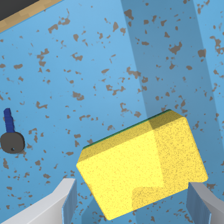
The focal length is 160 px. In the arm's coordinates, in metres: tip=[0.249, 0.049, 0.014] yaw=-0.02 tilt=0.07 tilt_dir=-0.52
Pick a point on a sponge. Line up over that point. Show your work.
Sponge: pixel (141, 163)
Going straight down, the gripper lands at: (127, 168)
Error right in the image: about 0.014 m
Error up in the image: about 0.004 m
Image right, in the arm's axes = (cos(yaw), sin(yaw)) = (cos(-0.02), sin(-0.02)) = (1.000, -0.020)
Image up, in the arm's axes = (-sin(yaw), cos(yaw)) = (0.020, 1.000)
Move = error right * image right + error up * image up = 0.014 * (1.000, -0.020) + 0.004 * (0.020, 1.000) = (0.014, 0.004) m
Goal = tip + move = (0.249, 0.049) + (0.014, 0.004) = (0.263, 0.053) m
Length of the move = sqrt(0.014^2 + 0.004^2) = 0.015 m
Lined up to begin with (within 0.02 m)? 0.015 < 0.02, so yes
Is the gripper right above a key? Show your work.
Key: pixel (11, 136)
Going straight down, the gripper lands at: (127, 168)
Error right in the image: about -0.127 m
Error up in the image: about 0.019 m
Image right, in the arm's axes = (cos(yaw), sin(yaw)) = (cos(-0.02), sin(-0.02)) = (1.000, -0.020)
Image up, in the arm's axes = (-sin(yaw), cos(yaw)) = (0.020, 1.000)
Move = error right * image right + error up * image up = -0.127 * (1.000, -0.020) + 0.019 * (0.020, 1.000) = (-0.127, 0.022) m
Goal = tip + move = (0.249, 0.049) + (-0.127, 0.022) = (0.122, 0.071) m
Length of the move = sqrt((-0.127)^2 + 0.022^2) = 0.129 m
Lined up (within 0.02 m)? 0.129 >= 0.02, so no
